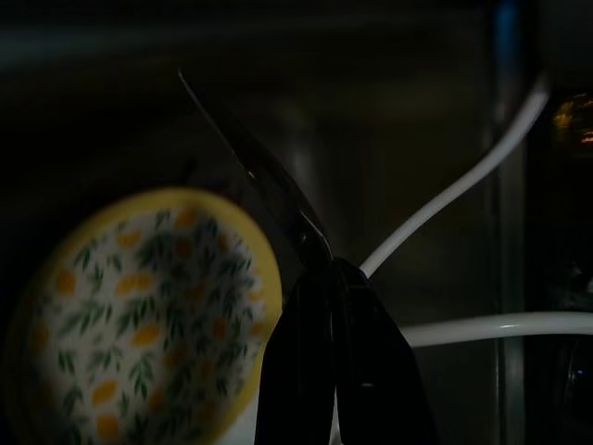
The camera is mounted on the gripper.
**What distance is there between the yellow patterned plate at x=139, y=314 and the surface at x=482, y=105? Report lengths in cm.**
Straight line: 28.5 cm.

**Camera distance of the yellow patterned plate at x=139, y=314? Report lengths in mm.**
The camera is 250 mm from the yellow patterned plate at x=139, y=314.

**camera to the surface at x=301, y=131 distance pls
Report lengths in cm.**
It's roughly 30.1 cm from the lens.

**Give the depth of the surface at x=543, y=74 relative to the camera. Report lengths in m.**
Approximately 0.248 m.

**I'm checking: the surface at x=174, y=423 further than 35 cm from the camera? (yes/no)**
No.

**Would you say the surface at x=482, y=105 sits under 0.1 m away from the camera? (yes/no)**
No.

